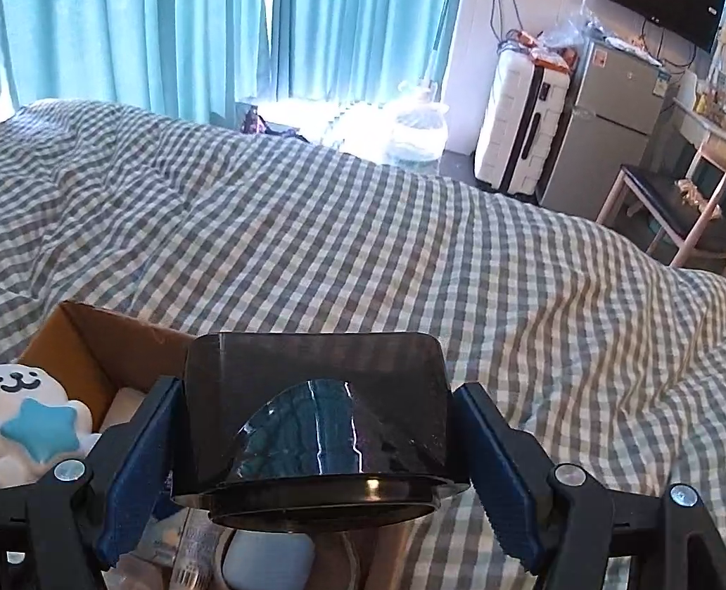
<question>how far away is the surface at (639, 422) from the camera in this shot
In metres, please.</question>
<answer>Looks like 0.311 metres.</answer>
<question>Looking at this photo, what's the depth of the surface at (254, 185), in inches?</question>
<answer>Approximately 17.9 inches.</answer>
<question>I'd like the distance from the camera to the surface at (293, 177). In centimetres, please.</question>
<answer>The depth is 47.6 centimetres.</answer>
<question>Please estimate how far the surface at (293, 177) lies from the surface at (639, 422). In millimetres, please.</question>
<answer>About 437 millimetres apart.</answer>
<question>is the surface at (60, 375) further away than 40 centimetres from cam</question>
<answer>no</answer>
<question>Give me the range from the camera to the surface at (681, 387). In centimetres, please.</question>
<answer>Estimated at 34.2 centimetres.</answer>
